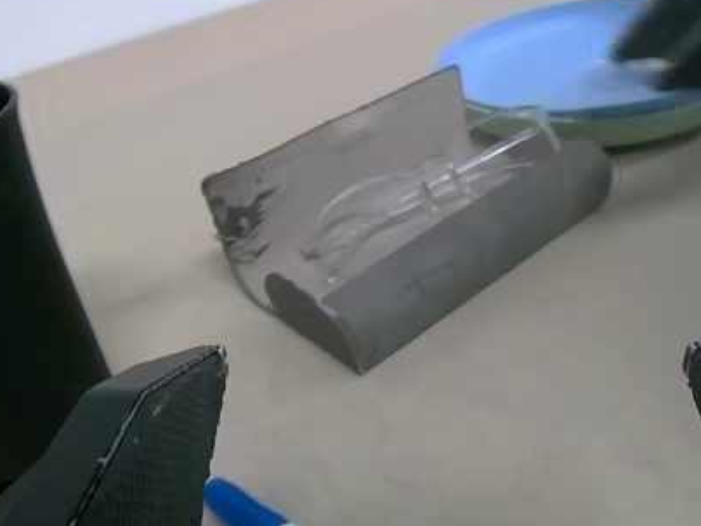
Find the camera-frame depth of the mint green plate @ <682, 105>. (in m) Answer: Roughly 0.332 meters.
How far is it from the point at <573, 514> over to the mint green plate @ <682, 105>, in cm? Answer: Straight line: 23.7 centimeters.
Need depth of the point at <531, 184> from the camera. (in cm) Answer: Depth: 29.2 centimeters.
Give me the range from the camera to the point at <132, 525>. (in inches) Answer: It's 2.7 inches away.
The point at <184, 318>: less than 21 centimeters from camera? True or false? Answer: false
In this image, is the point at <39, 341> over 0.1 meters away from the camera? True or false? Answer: true
